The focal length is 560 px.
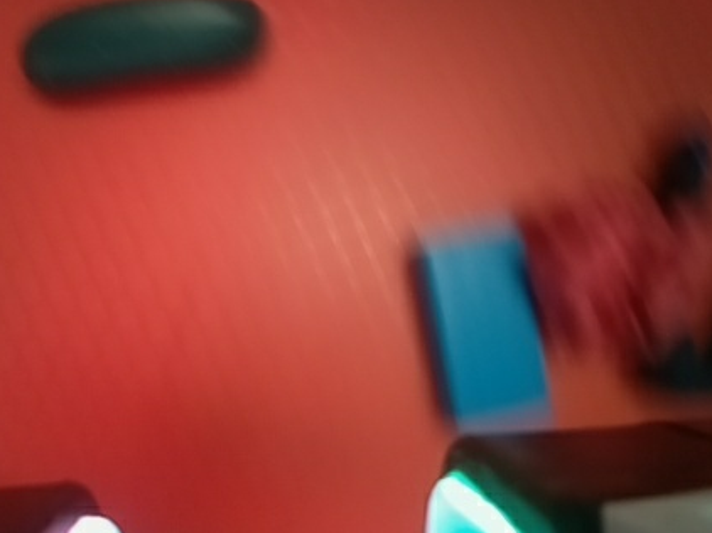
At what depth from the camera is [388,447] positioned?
0.161 m

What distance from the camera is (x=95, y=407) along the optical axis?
0.151 m

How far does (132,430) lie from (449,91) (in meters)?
0.134

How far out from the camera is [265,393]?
15.7 cm

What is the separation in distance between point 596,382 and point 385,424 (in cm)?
6.1

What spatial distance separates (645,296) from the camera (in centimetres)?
15.7

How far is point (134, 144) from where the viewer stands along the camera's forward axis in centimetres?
15.5

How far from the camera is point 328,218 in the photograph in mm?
161

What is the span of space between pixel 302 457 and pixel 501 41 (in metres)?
0.133

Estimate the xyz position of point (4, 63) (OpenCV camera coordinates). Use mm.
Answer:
(-101, -60, 151)

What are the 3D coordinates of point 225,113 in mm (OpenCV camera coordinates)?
(-37, -44, 158)

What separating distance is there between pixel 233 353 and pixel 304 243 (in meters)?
0.037

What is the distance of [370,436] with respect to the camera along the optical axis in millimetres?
160

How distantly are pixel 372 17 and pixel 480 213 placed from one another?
0.207 feet

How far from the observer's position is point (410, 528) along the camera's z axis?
160mm

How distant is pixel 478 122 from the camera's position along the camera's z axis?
16.7 cm

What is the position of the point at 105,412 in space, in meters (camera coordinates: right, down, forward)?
(-0.072, 0.042, 0.151)

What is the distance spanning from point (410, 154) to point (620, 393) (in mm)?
91
